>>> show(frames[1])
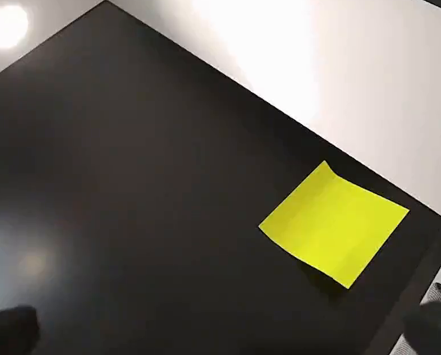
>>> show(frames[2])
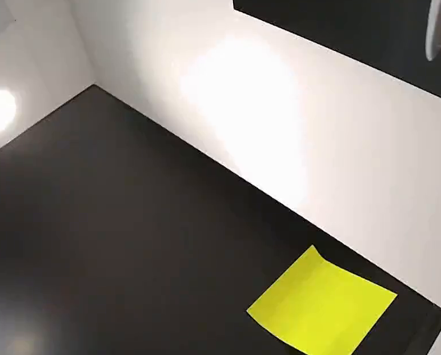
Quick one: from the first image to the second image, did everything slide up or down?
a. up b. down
b.
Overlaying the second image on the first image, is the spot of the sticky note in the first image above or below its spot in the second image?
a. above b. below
a.
